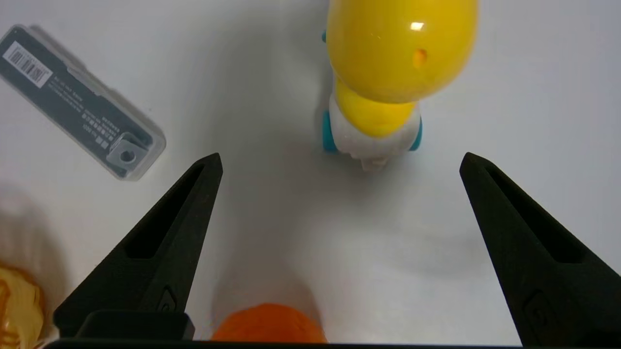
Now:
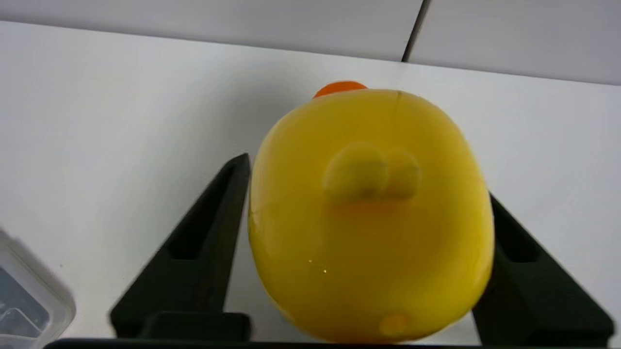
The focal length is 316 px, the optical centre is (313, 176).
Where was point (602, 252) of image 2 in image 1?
[568, 118]
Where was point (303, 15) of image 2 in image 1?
out of view
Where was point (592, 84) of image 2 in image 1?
out of view
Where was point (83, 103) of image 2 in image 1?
out of view
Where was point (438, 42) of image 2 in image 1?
out of view
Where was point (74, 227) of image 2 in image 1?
[156, 85]
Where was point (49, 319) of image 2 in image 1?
[153, 144]
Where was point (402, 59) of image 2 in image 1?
out of view
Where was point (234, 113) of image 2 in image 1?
out of view
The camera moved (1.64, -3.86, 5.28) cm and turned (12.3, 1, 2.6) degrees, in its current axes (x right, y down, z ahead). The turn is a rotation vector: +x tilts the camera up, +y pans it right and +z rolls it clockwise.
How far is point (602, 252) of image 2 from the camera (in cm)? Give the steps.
In image 1: (568, 118)
Lens distortion: small
Corrected for the turn = (568, 118) rotated by (-12.3, -1, -2.6) degrees = (553, 176)
Disparity in y = 176 - 252 = -76 px
Pixels from centre = 176 - 176 = 0 px
Depth = (focal length * move down - pixels from centre * move ahead) / disparity = (316 * (-3.86) - 0 * 5.28) / (-76) = (-1219.76 - 0) / (-76) = -1219.76 / (-76) = 16.0 cm
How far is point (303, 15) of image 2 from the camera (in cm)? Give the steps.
In image 1: out of view, so can't triangulate
Depth by eye ~ 17.5 cm
